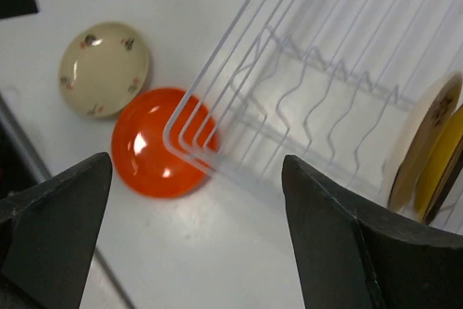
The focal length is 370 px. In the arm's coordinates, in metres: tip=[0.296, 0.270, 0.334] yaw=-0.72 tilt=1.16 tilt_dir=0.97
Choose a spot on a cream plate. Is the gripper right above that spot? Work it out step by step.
Cream plate: pixel (104, 67)
Where the gripper would land: (277, 200)
Error right in the image ≈ -0.250 m
Error up in the image ≈ 0.198 m
Image right, in the arm's axes = (cos(yaw), sin(yaw)) = (cos(-0.72), sin(-0.72)) = (0.752, -0.659)
Image up, in the arm's axes = (-sin(yaw), cos(yaw)) = (0.659, 0.752)
Move = error right · image right + error up · image up = -0.250 · (0.752, -0.659) + 0.198 · (0.659, 0.752) = (-0.058, 0.314) m
New position = tip + move = (0.296, 0.270) + (-0.058, 0.314) = (0.238, 0.584) m
Length of the move = √((-0.058)² + 0.314²) = 0.319 m
Lined up (within 0.02 m)? 0.319 ≥ 0.02, so no
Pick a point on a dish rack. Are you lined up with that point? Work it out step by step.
Dish rack: pixel (373, 2)
Where the gripper would land: (277, 200)
Error right in the image ≈ 0.135 m
Error up in the image ≈ 0.245 m
Image right, in the arm's axes = (cos(yaw), sin(yaw)) = (cos(-0.72), sin(-0.72)) = (0.752, -0.659)
Image up, in the arm's axes = (-sin(yaw), cos(yaw)) = (0.659, 0.752)
Move = error right · image right + error up · image up = 0.135 · (0.752, -0.659) + 0.245 · (0.659, 0.752) = (0.263, 0.095) m
New position = tip + move = (0.296, 0.270) + (0.263, 0.095) = (0.559, 0.365) m
Length of the move = √(0.263² + 0.095²) = 0.280 m
Lined up (within 0.02 m)? 0.280 ≥ 0.02, so no
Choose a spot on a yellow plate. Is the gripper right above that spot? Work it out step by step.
Yellow plate: pixel (456, 140)
Where the gripper would land: (277, 200)
Error right in the image ≈ 0.155 m
Error up in the image ≈ 0.036 m
Image right, in the arm's axes = (cos(yaw), sin(yaw)) = (cos(-0.72), sin(-0.72)) = (0.752, -0.659)
Image up, in the arm's axes = (-sin(yaw), cos(yaw)) = (0.659, 0.752)
Move = error right · image right + error up · image up = 0.155 · (0.752, -0.659) + 0.036 · (0.659, 0.752) = (0.140, -0.075) m
New position = tip + move = (0.296, 0.270) + (0.140, -0.075) = (0.436, 0.195) m
Length of the move = √(0.140² + (-0.075)²) = 0.159 m
Lined up (within 0.02 m)? 0.159 ≥ 0.02, so no
